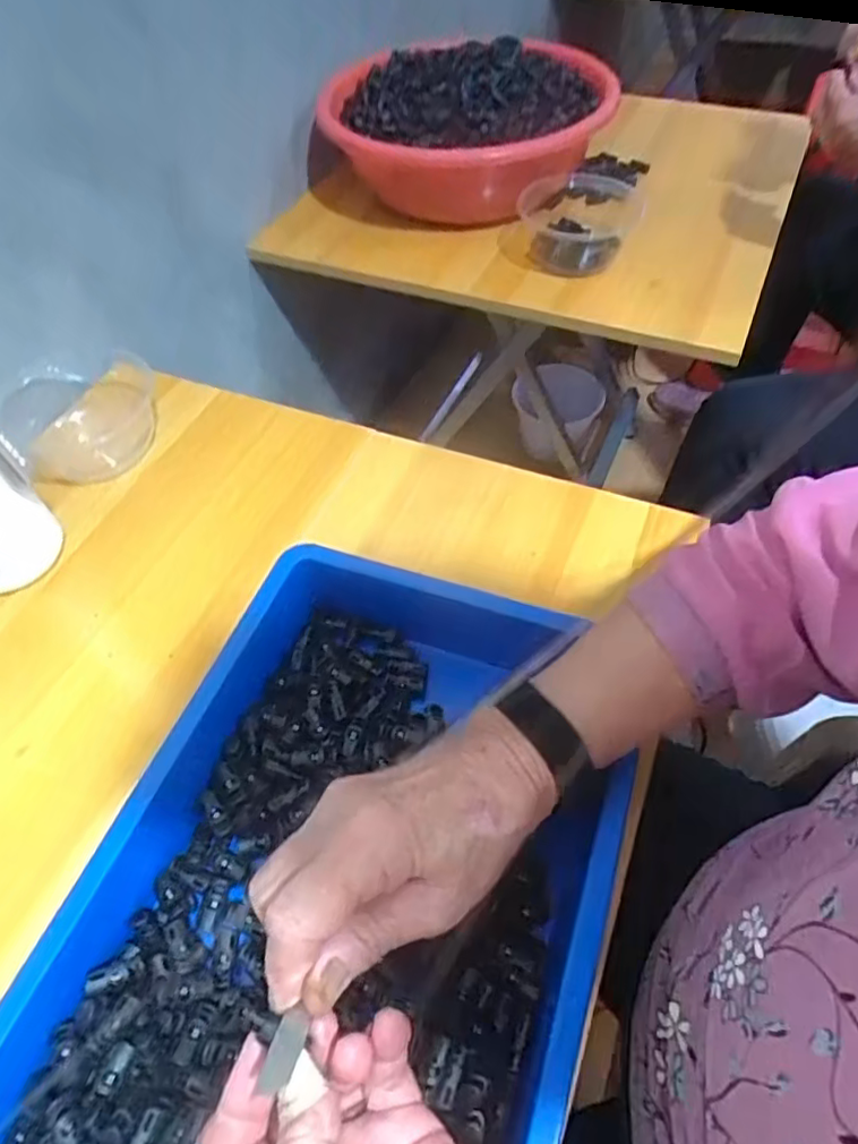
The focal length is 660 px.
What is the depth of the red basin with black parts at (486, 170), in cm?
84.1
